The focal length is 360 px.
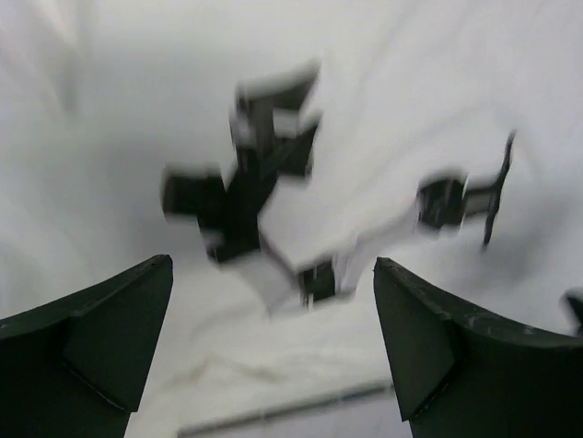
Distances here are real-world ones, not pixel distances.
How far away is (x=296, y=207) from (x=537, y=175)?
9.50 inches

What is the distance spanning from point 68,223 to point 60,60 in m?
0.100

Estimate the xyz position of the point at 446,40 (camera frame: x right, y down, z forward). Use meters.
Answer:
(0.108, -0.125, 0.254)

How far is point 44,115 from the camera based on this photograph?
201mm

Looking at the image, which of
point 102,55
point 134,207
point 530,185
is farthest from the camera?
point 530,185

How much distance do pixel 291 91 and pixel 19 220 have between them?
0.629 ft

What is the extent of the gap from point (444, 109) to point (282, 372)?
0.286 m

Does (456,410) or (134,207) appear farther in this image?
(134,207)

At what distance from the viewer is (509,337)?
0.067m

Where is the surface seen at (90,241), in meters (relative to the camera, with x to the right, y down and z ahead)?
(-0.137, 0.015, 0.242)

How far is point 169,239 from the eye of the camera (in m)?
0.259

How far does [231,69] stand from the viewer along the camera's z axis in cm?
22.0

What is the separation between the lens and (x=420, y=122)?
27.8 cm

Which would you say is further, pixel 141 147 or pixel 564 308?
pixel 564 308

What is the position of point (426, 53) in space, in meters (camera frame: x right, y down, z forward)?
(0.095, -0.115, 0.254)

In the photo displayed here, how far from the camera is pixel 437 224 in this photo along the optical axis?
334 mm

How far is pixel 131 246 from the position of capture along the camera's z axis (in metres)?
0.253

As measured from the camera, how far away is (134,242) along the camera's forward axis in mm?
253

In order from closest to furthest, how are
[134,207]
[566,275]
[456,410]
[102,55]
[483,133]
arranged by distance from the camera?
[456,410]
[102,55]
[134,207]
[483,133]
[566,275]

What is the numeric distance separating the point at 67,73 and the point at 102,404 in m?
0.180

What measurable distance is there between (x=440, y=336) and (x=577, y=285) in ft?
1.641

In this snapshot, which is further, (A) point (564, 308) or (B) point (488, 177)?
(A) point (564, 308)

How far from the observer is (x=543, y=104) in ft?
1.009
